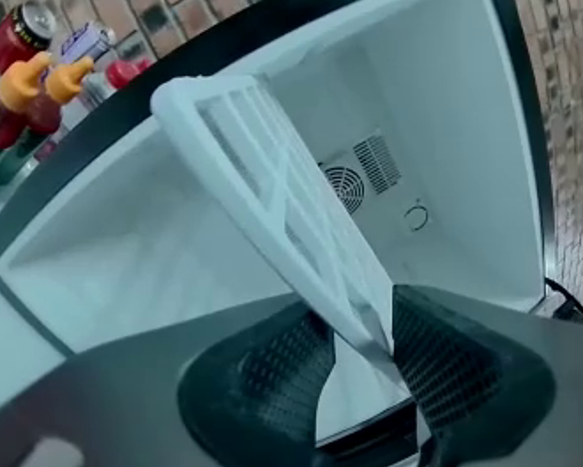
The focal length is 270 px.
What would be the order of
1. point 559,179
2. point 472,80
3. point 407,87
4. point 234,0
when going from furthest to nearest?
point 559,179, point 234,0, point 407,87, point 472,80

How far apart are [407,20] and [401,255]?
1.176 ft

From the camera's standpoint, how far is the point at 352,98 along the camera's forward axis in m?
0.31

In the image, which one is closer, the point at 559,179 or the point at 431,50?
the point at 431,50

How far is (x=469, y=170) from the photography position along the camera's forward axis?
0.24m

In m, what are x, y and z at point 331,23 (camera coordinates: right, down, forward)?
(0.015, -0.102, 0.104)

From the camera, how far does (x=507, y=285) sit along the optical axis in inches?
11.10

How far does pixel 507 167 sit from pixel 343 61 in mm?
233

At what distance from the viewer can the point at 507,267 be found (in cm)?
27.7

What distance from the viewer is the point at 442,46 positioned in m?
0.15

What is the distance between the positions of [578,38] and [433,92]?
2.438 ft

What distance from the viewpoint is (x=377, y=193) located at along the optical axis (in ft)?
1.24

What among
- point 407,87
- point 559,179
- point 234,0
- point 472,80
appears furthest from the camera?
point 559,179

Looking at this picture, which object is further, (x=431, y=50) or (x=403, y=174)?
(x=403, y=174)

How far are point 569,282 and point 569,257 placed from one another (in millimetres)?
260

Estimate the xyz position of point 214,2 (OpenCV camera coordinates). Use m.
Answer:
(-0.146, -0.353, 0.331)

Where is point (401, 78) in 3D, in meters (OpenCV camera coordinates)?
(0.119, -0.170, 0.244)

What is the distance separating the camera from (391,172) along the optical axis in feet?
1.19

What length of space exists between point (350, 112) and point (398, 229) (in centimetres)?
20.7

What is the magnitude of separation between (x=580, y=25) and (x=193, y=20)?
3.208 feet

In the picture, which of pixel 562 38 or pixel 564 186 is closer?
pixel 562 38

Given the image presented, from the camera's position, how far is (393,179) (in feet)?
1.21

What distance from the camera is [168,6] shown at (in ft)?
1.08
